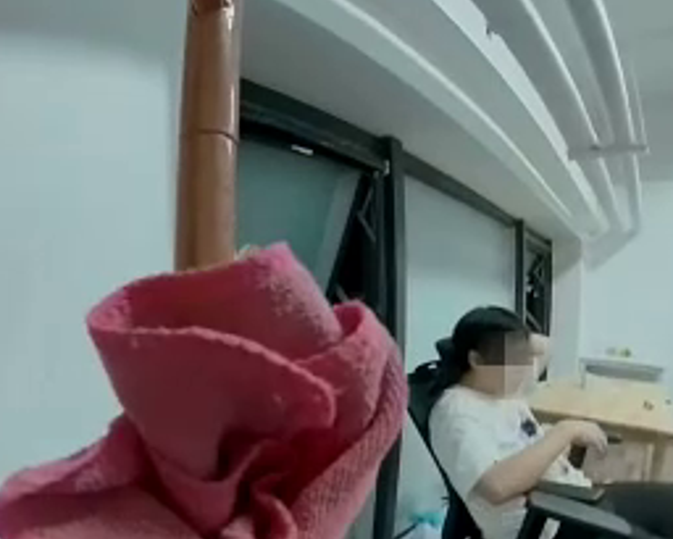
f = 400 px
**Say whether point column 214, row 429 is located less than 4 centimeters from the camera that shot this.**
no

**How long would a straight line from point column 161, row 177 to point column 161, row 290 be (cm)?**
57.5 centimeters

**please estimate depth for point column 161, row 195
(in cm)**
58.7 centimeters

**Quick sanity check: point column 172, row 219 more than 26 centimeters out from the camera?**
yes

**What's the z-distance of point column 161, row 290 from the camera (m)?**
0.083 meters

